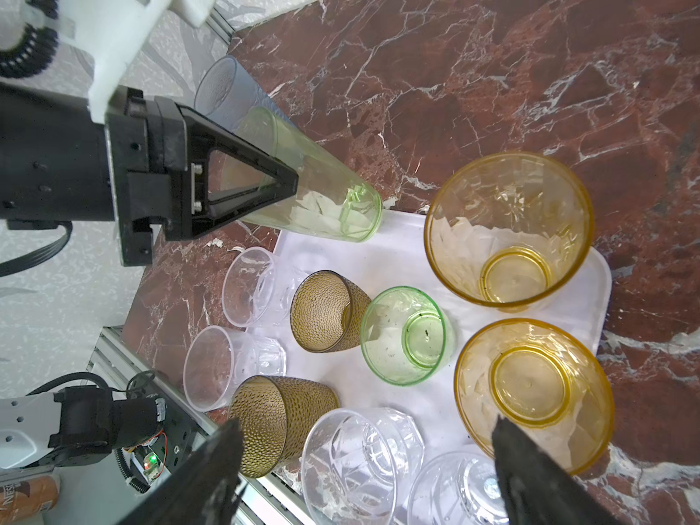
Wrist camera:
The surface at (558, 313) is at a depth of 9.6 inches.
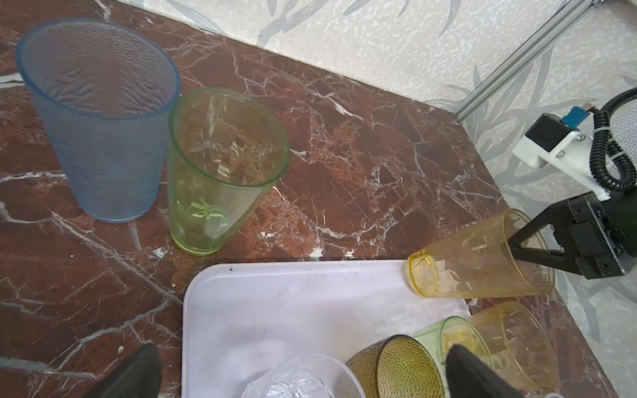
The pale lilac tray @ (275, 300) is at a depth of 11.6 inches.
